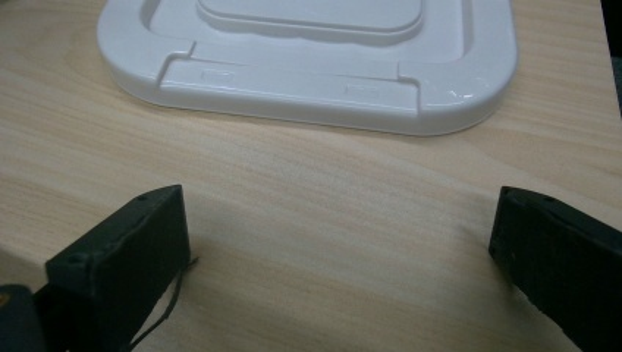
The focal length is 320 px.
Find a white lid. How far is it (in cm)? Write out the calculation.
Pixel: (398, 66)
Endpoints: (112, 67), (514, 67)
Size in pixels = 514 − 112 = 402 px
Actual size ≈ 14.7 cm
Depth = focal length × actual size / size in pixels = 320 × 14.7 / 402 = 11.7 cm
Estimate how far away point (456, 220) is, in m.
0.102
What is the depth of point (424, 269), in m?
0.096
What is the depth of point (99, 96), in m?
0.127
